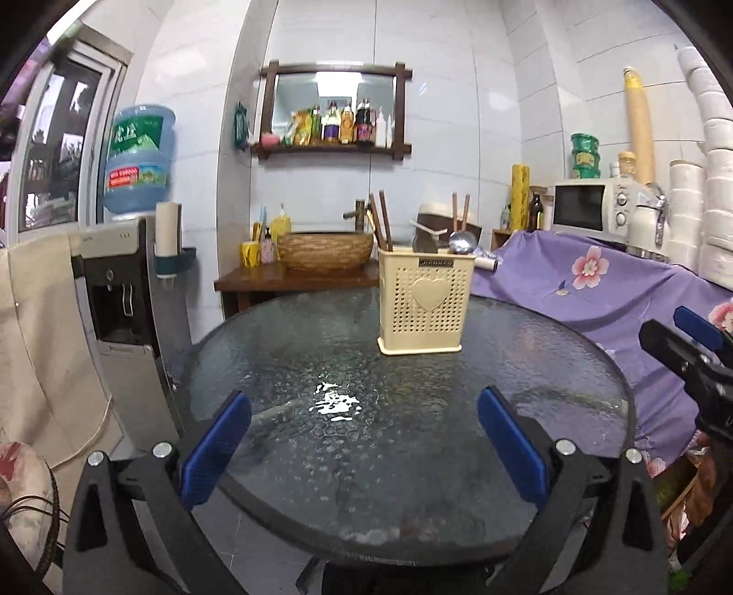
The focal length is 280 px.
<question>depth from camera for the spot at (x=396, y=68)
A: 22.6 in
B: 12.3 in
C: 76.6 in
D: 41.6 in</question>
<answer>D</answer>
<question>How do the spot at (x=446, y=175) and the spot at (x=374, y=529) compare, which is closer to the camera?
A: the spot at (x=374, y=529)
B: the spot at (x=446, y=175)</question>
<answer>A</answer>
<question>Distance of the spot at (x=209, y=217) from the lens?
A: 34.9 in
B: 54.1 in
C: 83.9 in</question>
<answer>A</answer>
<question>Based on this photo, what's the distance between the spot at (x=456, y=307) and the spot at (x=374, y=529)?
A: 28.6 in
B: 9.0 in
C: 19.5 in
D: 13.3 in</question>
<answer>D</answer>
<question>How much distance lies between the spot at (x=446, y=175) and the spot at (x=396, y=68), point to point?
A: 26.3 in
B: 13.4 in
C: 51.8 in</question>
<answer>A</answer>
